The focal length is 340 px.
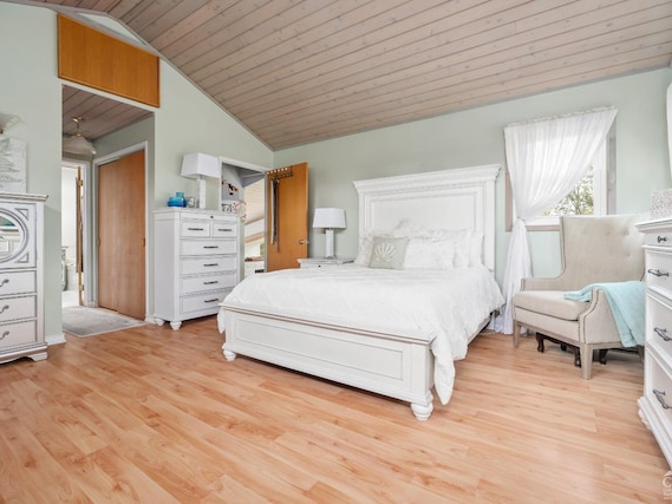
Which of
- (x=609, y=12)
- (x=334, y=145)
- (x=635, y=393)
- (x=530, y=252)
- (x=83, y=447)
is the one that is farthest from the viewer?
(x=334, y=145)

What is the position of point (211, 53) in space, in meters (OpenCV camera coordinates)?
(-1.39, -2.22, 3.79)

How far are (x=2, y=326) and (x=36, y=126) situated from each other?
178 centimetres

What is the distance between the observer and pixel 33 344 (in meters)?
2.64

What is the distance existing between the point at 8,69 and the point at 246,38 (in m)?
2.09

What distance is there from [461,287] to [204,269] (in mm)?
2861

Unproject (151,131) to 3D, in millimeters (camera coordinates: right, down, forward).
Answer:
(-2162, -1412, 3944)

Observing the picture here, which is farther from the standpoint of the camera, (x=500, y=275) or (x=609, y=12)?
(x=500, y=275)

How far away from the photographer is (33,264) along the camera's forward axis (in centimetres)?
263

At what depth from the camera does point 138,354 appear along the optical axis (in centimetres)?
283

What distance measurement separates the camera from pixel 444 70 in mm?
3332

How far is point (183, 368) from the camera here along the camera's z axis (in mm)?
2506

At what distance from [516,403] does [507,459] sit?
23.9 inches

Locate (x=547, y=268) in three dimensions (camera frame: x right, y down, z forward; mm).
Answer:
(2108, 165, 3455)

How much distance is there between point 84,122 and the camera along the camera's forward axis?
13.6 ft

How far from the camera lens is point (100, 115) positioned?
3955 millimetres

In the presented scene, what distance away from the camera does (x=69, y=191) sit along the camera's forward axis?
16.2 feet

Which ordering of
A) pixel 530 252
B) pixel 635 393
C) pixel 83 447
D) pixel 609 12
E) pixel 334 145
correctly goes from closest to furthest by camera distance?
pixel 83 447, pixel 635 393, pixel 609 12, pixel 530 252, pixel 334 145

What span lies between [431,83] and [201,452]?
144 inches

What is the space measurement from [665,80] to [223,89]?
4.44m

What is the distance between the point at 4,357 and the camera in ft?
8.14

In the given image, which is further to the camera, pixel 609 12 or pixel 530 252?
pixel 530 252
